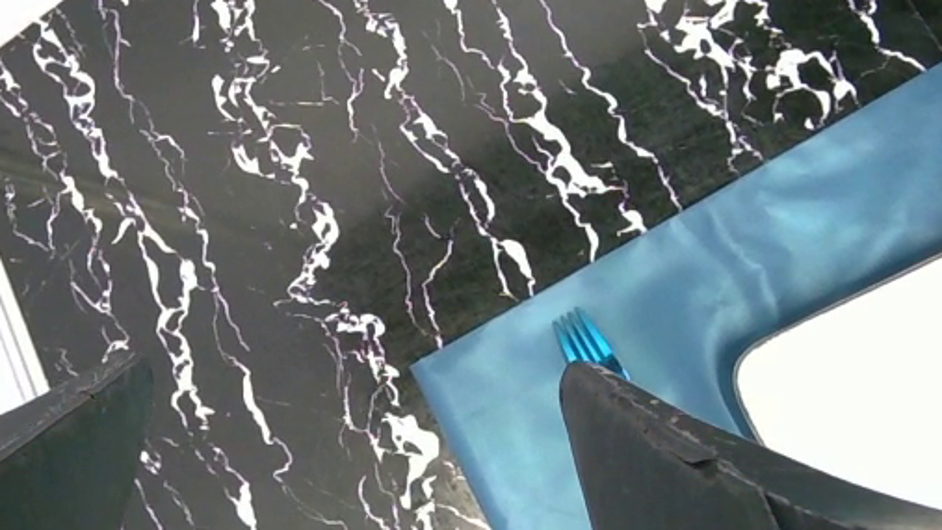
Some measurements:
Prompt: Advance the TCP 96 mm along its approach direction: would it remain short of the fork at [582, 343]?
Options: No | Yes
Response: Yes

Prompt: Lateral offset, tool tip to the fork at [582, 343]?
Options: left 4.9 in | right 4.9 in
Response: right 4.9 in

